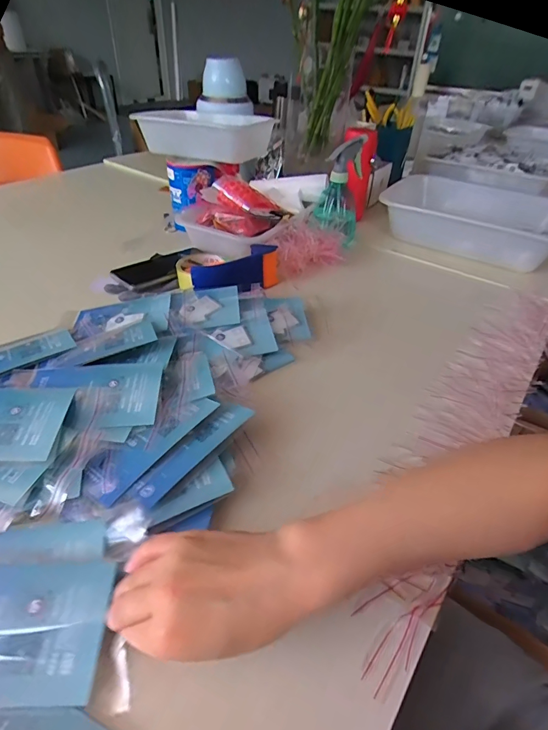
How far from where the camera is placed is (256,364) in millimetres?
494

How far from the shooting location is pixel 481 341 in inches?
22.01

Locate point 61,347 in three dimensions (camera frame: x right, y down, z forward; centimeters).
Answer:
(-26.0, -2.2, 49.7)

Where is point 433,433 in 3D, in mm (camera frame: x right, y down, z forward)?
(169, 73, 429)

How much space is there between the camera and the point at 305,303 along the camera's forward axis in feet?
1.946

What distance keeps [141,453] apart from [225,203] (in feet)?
1.606

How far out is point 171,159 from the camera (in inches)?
30.28

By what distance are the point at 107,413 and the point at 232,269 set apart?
0.294 meters

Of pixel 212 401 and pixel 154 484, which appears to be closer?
pixel 154 484

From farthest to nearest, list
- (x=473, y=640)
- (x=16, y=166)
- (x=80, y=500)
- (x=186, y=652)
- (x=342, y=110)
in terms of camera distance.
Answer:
(x=16, y=166) > (x=342, y=110) > (x=473, y=640) > (x=80, y=500) > (x=186, y=652)

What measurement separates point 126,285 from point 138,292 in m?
0.025

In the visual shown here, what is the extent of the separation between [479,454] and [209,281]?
1.401 ft

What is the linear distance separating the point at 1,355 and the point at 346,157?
0.611 metres

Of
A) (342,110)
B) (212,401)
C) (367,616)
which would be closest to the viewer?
(367,616)

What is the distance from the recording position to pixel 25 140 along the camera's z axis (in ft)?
3.523

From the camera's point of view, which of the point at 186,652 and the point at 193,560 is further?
the point at 193,560

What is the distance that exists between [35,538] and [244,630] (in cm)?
18.8

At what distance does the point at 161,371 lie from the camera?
0.444 meters

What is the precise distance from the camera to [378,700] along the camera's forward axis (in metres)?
0.263

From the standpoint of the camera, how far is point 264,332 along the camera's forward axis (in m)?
0.534

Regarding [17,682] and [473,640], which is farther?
[473,640]

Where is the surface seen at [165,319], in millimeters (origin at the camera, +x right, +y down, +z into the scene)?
(-144, -60, 538)

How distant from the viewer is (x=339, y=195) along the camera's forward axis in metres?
0.721
